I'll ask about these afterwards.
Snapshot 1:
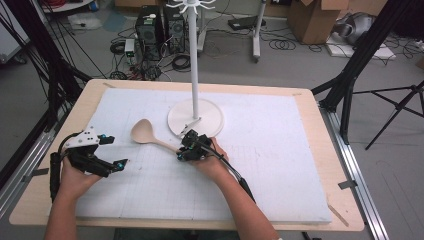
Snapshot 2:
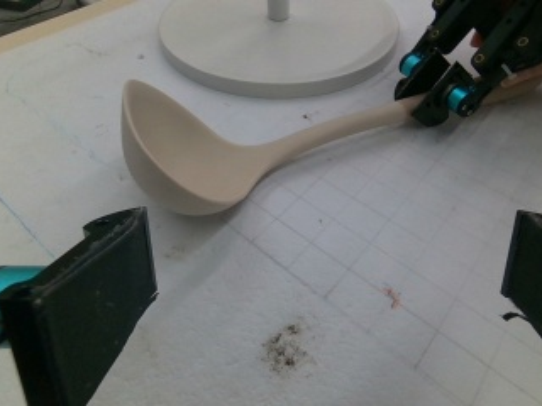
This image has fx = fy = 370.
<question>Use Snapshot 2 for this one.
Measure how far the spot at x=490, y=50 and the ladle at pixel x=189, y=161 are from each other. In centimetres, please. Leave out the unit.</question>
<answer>18.2</answer>
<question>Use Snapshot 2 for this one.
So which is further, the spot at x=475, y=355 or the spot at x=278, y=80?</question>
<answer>spot at x=278, y=80</answer>
